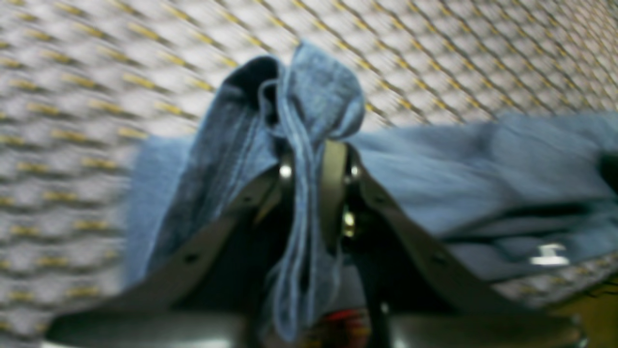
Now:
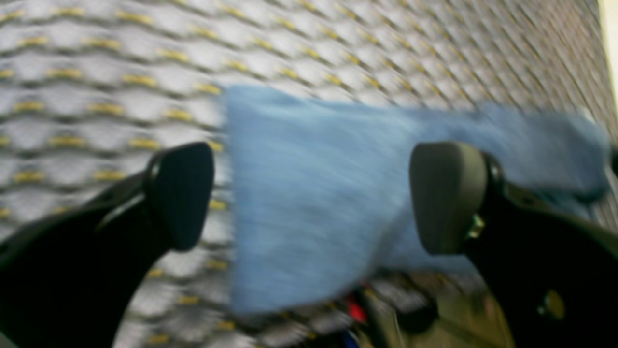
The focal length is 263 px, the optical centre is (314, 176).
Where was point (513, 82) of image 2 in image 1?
[539, 83]
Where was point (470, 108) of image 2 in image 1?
[485, 117]
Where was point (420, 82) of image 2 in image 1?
[422, 99]
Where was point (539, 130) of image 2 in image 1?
[575, 135]
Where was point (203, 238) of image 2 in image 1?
hidden
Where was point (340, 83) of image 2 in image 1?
hidden
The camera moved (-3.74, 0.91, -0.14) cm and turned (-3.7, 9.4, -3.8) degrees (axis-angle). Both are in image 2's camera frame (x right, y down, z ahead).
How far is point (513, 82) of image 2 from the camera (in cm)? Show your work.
Match in image 1: (539, 83)
Lens distortion: small
Without the rotation = (539, 83) rotated by (3.7, -9.4, 3.8) degrees = (482, 88)
Parallax in x = 482 - 513 = -31 px
Pixels from centre = 482 - 314 = 168 px
Depth = (focal length * move right - pixels from centre * move ahead) / parallax = (263 * (-3.74) - 168 * (-0.14)) / (-31) = (-983.62 - (-23.52)) / (-31) = -960.1 / (-31) = 31.0 cm
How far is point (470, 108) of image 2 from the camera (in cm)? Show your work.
Match in image 1: (485, 117)
Lens distortion: small
Without the rotation = (485, 117) rotated by (3.7, -9.4, 3.8) degrees = (435, 114)
Parallax in x = 435 - 470 = -35 px
Pixels from centre = 435 - 314 = 121 px
Depth = (focal length * move right - pixels from centre * move ahead) / parallax = (263 * (-3.74) - 121 * (-0.14)) / (-35) = (-983.62 - (-16.94)) / (-35) = -966.68 / (-35) = 27.6 cm
